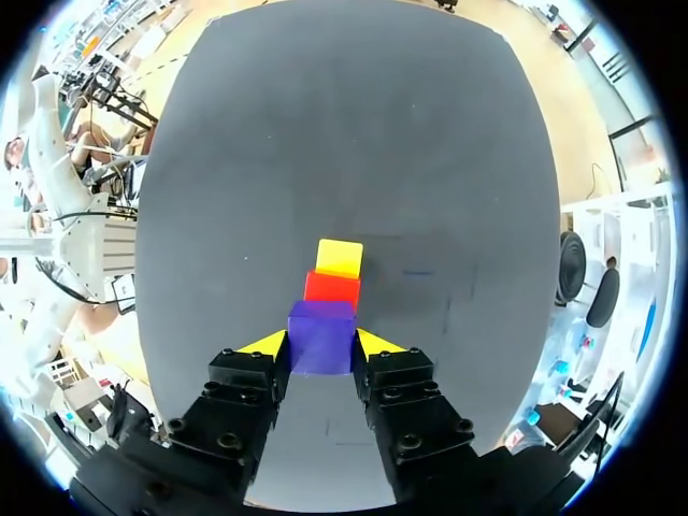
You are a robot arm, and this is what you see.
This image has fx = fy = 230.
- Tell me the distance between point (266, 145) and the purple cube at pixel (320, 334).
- 240 mm
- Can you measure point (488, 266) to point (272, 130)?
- 312 mm
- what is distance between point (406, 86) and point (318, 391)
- 413 mm
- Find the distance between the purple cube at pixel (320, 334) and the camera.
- 91 mm
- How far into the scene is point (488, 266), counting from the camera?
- 225 mm
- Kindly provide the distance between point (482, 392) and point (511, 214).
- 253 mm
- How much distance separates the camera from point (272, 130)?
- 249 mm
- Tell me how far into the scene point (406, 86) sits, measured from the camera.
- 231 mm
